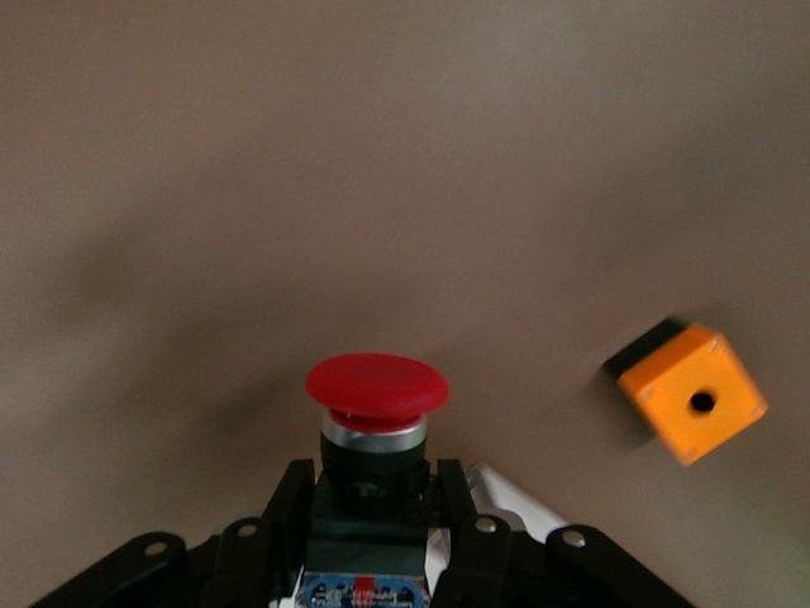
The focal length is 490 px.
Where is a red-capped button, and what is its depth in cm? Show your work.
Pixel: (376, 388)
Opposite edges: (305, 389), (448, 389)
Span in the image = 448 - 305 = 143 px
True span ~ 3.8 cm
Depth = focal length * true span / span in the image = 490 * 3.8 / 143 = 13.0 cm
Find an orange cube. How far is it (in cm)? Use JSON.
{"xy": [690, 388], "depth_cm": 36.2}
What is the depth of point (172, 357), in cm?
40.5
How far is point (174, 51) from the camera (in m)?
0.354
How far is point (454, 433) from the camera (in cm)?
43.0
